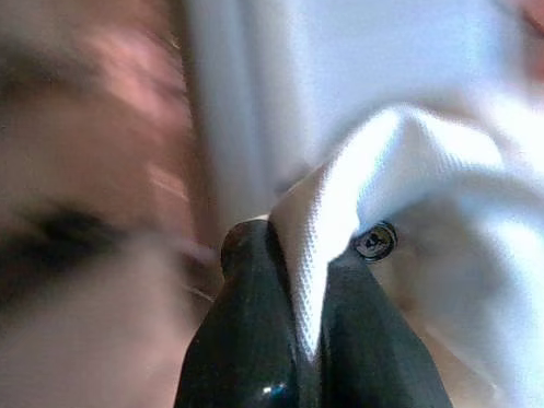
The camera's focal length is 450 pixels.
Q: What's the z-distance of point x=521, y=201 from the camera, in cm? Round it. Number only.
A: 8
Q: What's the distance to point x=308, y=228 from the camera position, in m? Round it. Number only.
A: 0.07
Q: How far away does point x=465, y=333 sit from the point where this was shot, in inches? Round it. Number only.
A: 4
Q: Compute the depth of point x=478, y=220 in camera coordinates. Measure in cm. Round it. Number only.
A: 9
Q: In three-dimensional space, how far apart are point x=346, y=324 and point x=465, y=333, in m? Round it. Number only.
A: 0.04
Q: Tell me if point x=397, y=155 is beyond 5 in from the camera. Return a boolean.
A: false
